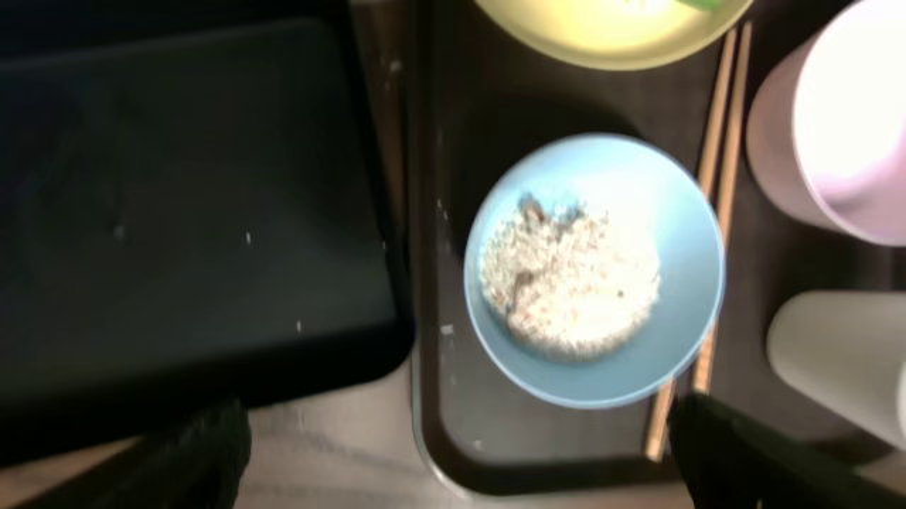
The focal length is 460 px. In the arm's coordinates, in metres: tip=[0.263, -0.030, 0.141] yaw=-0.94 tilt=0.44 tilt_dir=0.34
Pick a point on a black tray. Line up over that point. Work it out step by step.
Black tray: at (169, 212)
Spot straight below the gripper: (419, 317)
Gap right in the picture: about -0.121 m
Gap up in the picture: about 0.049 m
Picture right, in the arm's axes = (cos(yaw), sin(yaw)) = (cos(-0.94), sin(-0.94)) = (0.590, -0.808)
Picture up, in the arm's axes = (-sin(yaw), cos(yaw)) = (0.808, 0.590)
Move = gap right * picture right + gap up * picture up = -0.121 * (0.590, -0.808) + 0.049 * (0.808, 0.590) = (-0.032, 0.127) m
Goal = tip + move = (0.263, -0.030) + (-0.032, 0.127) = (0.231, 0.097) m
Length of the move = sqrt((-0.032)^2 + 0.127^2) = 0.131 m
Lined up already (within 0.02 m)? 0.131 >= 0.02, so no
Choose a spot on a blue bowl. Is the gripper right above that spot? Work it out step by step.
Blue bowl: at (595, 269)
Spot straight below the gripper: (419, 317)
Gap right in the picture: about 0.091 m
Gap up in the picture: about 0.023 m
Picture right, in the arm's axes = (cos(yaw), sin(yaw)) = (cos(-0.94), sin(-0.94)) = (0.590, -0.808)
Picture up, in the arm's axes = (-sin(yaw), cos(yaw)) = (0.808, 0.590)
Move = gap right * picture right + gap up * picture up = 0.091 * (0.590, -0.808) + 0.023 * (0.808, 0.590) = (0.072, -0.060) m
Goal = tip + move = (0.263, -0.030) + (0.072, -0.060) = (0.335, -0.090) m
Length of the move = sqrt(0.072^2 + (-0.060)^2) = 0.094 m
Lined up (within 0.02 m)? 0.094 >= 0.02, so no
